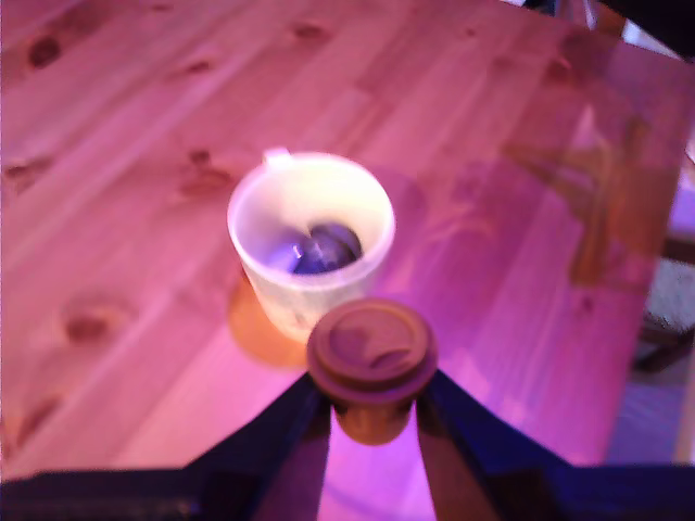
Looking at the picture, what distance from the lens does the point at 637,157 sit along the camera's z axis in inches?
15.16

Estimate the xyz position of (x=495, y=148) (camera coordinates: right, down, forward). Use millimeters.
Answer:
(114, -91, 385)

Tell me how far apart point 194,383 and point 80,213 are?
0.151 metres

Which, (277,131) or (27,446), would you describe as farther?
(277,131)

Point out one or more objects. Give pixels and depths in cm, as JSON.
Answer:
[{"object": "small brown foil-lidded coffee capsule", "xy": [371, 364], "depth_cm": 9.8}]

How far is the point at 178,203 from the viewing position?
13.51 inches

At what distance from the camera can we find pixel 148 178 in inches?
13.90

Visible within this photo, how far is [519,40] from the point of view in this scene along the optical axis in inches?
18.10

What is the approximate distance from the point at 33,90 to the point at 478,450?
17.83 inches

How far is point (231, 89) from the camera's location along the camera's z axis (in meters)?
0.407

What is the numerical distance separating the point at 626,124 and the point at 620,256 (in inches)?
5.41

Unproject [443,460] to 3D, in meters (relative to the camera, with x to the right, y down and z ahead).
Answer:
(0.018, 0.038, 0.094)

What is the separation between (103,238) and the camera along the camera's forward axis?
32.5 centimetres

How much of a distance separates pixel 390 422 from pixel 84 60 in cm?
44.3

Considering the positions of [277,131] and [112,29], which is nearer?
[277,131]

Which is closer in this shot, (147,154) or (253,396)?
(253,396)

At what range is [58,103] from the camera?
1.275 ft

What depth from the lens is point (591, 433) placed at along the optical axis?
0.272m
